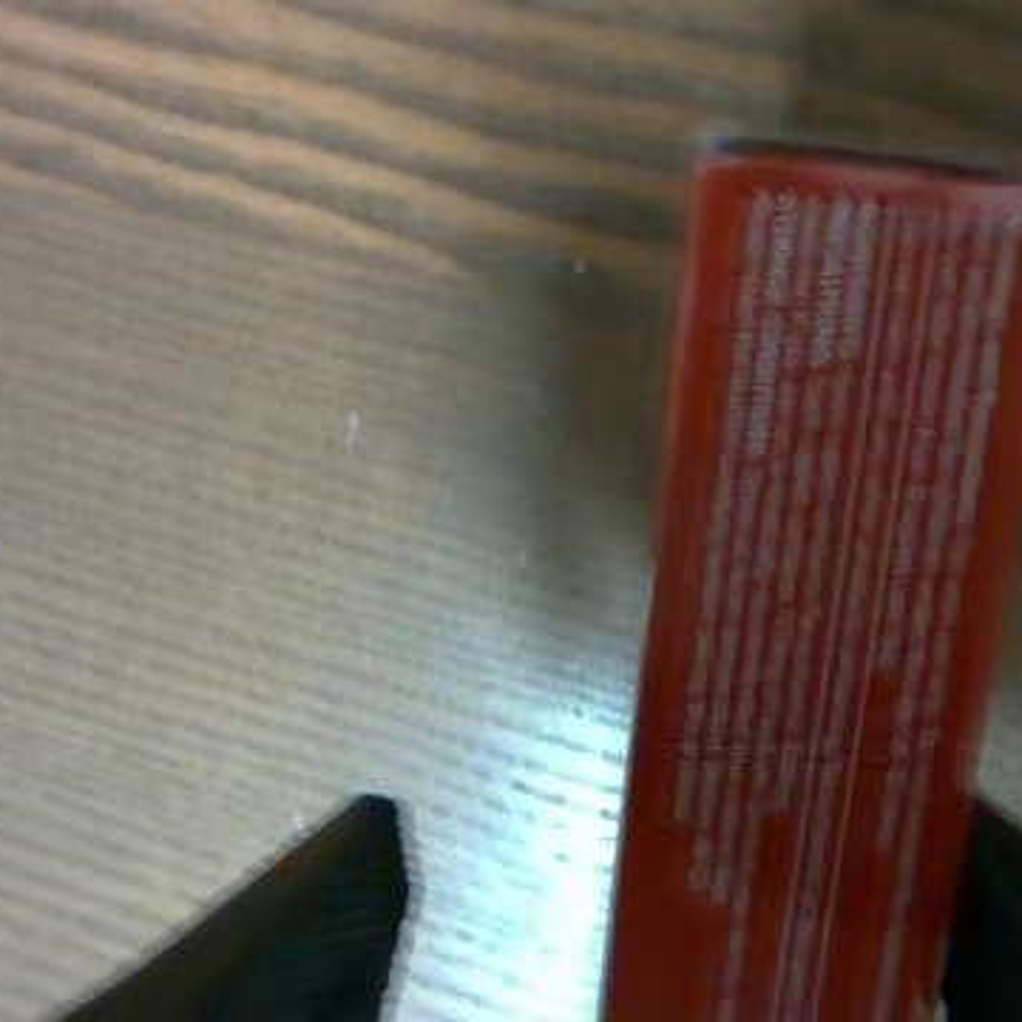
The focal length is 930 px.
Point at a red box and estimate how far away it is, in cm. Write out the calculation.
Location: (875, 259)
Opposite edges: (656, 577), (1003, 618)
Size in pixels = √((1003 − 656)² + (618 − 577)²) = 349 px
Physical size ≈ 2.6 cm
Distance from the camera = focal length × physical size ÷ size in pixels = 930 × 2.6 ÷ 349 = 6.9 cm
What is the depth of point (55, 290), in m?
0.153
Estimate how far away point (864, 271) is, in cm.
6.6
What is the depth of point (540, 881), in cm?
15.3
